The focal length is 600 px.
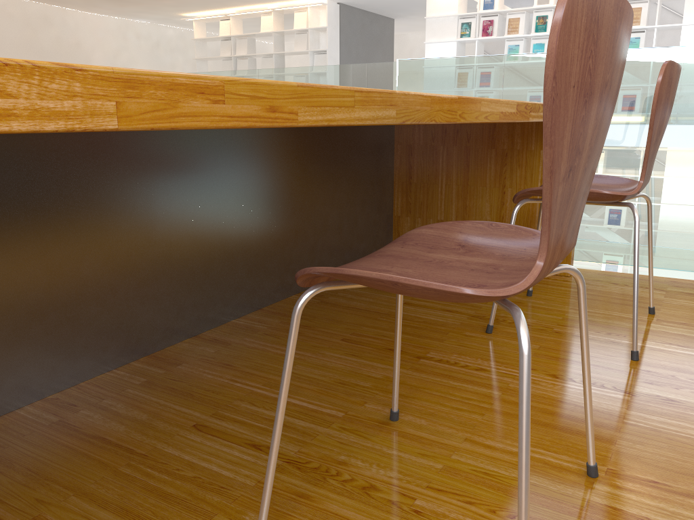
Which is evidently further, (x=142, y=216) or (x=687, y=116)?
(x=687, y=116)

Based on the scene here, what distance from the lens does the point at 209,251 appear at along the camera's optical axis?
1.61 m

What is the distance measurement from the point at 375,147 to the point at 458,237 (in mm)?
1423

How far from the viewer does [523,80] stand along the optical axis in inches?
88.7

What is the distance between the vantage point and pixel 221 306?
5.52 ft

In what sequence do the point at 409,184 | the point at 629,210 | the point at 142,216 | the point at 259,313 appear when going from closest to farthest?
the point at 142,216 < the point at 259,313 < the point at 629,210 < the point at 409,184

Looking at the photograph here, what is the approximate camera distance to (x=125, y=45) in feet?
36.2

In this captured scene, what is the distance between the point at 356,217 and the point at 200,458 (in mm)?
1364

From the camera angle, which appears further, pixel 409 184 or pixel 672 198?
pixel 409 184

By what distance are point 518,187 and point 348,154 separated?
64cm

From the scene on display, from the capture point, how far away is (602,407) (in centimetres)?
121

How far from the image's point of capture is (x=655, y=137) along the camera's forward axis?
4.64 feet

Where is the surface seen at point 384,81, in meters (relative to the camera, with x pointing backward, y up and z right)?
(-7.75, 2.30, 0.49)

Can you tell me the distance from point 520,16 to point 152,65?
7.14 m

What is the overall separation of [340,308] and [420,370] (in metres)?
0.50

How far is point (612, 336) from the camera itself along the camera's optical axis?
5.26ft

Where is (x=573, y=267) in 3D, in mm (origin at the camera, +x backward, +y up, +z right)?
(-853, -11, 321)

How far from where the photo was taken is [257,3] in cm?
953

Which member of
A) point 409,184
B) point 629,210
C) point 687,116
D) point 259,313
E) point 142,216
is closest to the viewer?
point 142,216

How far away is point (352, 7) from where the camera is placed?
978cm

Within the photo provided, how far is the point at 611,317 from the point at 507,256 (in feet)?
3.41

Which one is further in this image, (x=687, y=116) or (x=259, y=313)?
(x=687, y=116)

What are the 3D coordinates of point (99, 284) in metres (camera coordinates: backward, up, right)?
(-1.33, -0.05, -0.55)
